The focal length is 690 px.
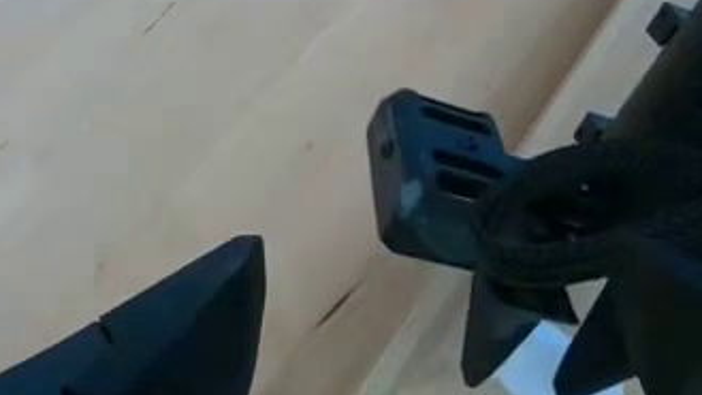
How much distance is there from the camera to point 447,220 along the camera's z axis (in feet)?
0.582

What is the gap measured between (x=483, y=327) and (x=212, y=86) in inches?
7.53

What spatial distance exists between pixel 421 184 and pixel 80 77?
0.756 feet

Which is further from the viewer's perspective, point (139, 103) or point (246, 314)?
point (139, 103)

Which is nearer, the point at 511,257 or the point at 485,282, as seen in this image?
the point at 511,257

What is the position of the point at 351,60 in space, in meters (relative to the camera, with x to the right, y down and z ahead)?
(0.000, -0.074, 0.371)

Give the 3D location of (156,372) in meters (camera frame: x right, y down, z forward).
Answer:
(-0.019, 0.017, 0.069)

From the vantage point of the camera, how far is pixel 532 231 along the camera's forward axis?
0.604ft

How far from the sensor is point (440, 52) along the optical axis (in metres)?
0.382

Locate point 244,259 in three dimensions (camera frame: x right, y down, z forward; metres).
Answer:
(-0.015, 0.008, 0.096)

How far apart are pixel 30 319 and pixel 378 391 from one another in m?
0.159

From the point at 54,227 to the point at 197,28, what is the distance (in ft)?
0.398

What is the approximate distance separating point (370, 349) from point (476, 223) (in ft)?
0.590

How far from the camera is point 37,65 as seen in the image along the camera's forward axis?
1.110 ft

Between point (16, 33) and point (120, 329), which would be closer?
point (120, 329)

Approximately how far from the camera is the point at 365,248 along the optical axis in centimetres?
35.3

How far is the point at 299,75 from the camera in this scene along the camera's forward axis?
364 millimetres

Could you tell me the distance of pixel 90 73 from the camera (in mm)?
343

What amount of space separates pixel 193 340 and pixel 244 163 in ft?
0.907

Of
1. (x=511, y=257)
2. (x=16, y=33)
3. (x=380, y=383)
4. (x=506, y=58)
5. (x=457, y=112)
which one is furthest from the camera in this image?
(x=506, y=58)

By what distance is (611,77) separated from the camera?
1.145 ft

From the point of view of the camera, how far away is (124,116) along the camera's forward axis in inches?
13.47

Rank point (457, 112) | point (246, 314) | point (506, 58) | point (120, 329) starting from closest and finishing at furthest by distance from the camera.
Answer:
point (120, 329), point (246, 314), point (457, 112), point (506, 58)
